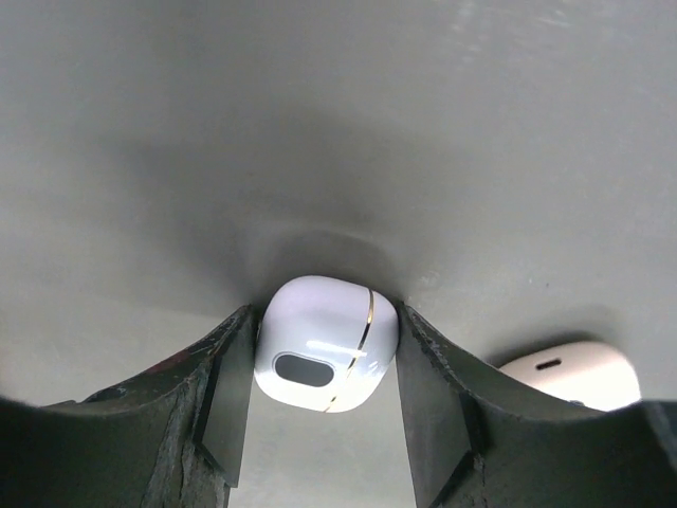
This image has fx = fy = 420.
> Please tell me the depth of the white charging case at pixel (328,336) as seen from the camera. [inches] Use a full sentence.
The distance from the camera to the white charging case at pixel (328,336) is 5.0 inches.
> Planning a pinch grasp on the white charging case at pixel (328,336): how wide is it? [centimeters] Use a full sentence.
To fit around the white charging case at pixel (328,336), the fingers should spread 4.4 centimeters.
